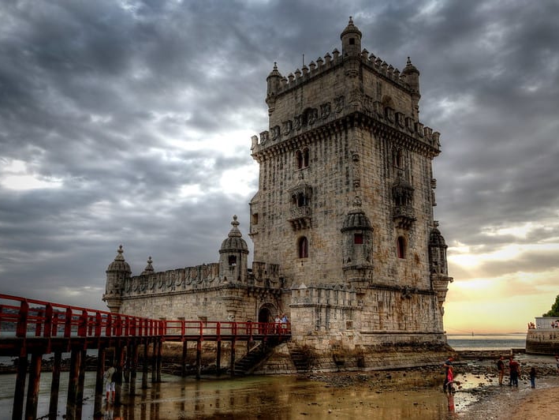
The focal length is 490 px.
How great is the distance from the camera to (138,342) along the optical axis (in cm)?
2179

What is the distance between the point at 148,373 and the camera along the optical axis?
98.5ft

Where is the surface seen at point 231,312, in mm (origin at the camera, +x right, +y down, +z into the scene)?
(-2942, 6248, 29854)

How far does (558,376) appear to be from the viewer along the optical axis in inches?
1096

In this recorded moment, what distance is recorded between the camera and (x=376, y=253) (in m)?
30.4

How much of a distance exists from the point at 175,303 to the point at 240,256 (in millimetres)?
8058

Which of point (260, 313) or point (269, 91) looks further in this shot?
point (269, 91)

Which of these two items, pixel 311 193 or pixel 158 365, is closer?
pixel 158 365

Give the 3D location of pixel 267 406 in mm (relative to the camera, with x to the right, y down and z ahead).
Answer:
(-405, 6746, 16746)

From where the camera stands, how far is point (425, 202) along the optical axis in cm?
3612

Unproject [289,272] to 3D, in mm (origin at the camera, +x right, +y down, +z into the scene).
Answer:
(697, 4246, 33107)

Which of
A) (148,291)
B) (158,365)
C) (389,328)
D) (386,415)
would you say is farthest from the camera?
(148,291)

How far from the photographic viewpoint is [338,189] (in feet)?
103

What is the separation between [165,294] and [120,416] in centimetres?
2118

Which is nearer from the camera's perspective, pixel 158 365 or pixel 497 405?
pixel 497 405

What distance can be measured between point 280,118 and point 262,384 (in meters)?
21.5

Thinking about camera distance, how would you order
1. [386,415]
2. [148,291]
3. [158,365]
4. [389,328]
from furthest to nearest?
[148,291]
[389,328]
[158,365]
[386,415]

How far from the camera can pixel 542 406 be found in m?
17.0

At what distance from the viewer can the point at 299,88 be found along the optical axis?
3659cm

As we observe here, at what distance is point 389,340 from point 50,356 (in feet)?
194

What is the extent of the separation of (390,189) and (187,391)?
19071mm

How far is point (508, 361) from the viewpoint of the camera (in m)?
39.8

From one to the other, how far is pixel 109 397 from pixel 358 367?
15.0 meters
